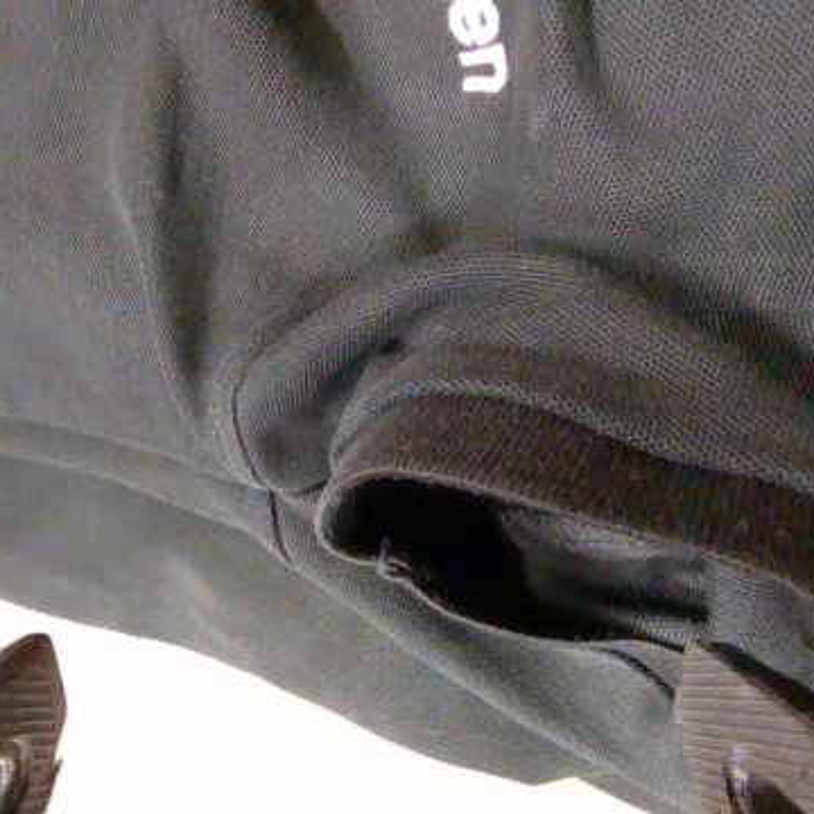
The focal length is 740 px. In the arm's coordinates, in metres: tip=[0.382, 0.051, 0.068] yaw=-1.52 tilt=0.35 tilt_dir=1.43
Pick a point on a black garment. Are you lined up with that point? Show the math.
Black garment: pixel (421, 392)
Going straight down, the gripper lands at: (501, 453)
Gap right in the picture ≈ -0.009 m
Gap up in the picture ≈ 0.022 m
Picture right, in the arm's axes = (cos(yaw), sin(yaw)) = (cos(-1.52), sin(-1.52)) = (0.051, -0.999)
Picture up, in the arm's axes = (-sin(yaw), cos(yaw)) = (0.999, 0.051)
Move = gap right × picture right + gap up × picture up = -0.009 × (0.051, -0.999) + 0.022 × (0.999, 0.051) = (0.022, 0.010) m
New position = tip + move = (0.382, 0.051) + (0.022, 0.010) = (0.404, 0.061) m
Length of the move = √(0.022² + 0.010²) = 0.024 m
Lined up (within 0.02 m)? 0.024 ≥ 0.02, so no
